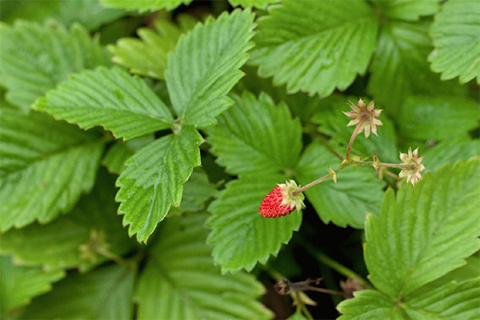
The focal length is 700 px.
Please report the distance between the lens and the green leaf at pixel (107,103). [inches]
about 9.2 inches
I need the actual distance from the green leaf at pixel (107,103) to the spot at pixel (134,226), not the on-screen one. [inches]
about 2.0 inches
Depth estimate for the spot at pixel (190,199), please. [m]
about 0.235 meters
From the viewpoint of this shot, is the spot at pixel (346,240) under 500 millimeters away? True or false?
true
